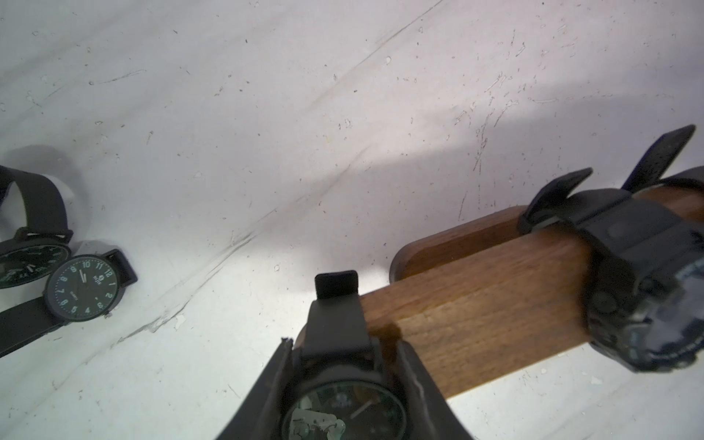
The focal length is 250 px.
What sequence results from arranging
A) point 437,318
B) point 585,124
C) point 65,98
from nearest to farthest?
point 437,318 < point 65,98 < point 585,124

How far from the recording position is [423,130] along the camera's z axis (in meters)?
0.186

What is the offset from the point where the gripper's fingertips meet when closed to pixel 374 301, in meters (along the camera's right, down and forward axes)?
(0.012, -0.018, 0.007)

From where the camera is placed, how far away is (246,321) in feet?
0.584

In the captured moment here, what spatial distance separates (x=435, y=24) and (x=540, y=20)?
0.274 feet

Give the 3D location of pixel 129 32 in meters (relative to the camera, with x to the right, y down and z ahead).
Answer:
(-0.153, -0.122, 0.175)

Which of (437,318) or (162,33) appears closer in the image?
(437,318)

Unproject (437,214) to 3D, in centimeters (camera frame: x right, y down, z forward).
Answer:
(6.9, -0.2, 18.6)

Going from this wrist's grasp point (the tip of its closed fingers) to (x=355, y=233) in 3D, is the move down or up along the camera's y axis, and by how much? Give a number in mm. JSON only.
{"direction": "up", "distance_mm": 39}

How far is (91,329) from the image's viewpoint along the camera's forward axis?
17.2cm

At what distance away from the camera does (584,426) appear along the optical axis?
19.1 cm

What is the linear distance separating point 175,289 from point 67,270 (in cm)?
6.4

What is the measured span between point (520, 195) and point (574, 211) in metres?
0.093

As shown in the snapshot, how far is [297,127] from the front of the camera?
0.181 meters

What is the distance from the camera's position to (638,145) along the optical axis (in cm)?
19.5

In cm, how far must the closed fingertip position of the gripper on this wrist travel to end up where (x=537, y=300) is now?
8.0

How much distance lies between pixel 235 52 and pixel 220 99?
34 millimetres

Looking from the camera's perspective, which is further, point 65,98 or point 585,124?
point 585,124

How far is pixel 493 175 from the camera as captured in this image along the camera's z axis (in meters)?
0.188

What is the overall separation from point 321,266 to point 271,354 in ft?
0.227

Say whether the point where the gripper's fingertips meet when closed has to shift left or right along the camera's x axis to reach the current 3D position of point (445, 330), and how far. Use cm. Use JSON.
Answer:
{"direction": "right", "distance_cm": 3.9}

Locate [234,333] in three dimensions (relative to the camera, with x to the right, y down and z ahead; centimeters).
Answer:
(-8.0, 7.8, 17.7)

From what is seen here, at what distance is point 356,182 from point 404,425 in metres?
0.136

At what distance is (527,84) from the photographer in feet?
0.625

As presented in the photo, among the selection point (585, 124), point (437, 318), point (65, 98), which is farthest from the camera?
point (585, 124)

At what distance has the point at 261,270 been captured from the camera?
0.179 metres

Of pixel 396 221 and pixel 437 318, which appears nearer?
pixel 437 318
